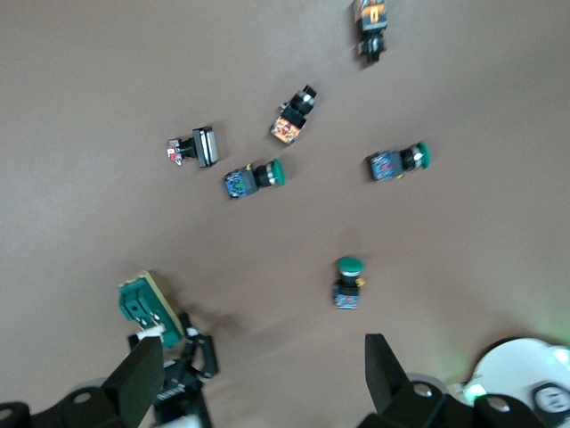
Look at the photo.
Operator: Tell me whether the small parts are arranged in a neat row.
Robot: No, they are scattered about.
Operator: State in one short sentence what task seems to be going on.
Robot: A robot or hand-held gripper seems to be picking up or sorting small parts scattered on a surface.
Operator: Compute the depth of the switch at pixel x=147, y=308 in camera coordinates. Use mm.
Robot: Around 499 mm.
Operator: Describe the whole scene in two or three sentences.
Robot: Several small parts that look like electrical push buttons or switches lie scattered on a plain greyish-beige surface. Some have green ends, while others are black with silver or orange areas. Black gripper fingers show along the bottom, with a larger green and black item at the lower left and a rounded white object at the lower right.
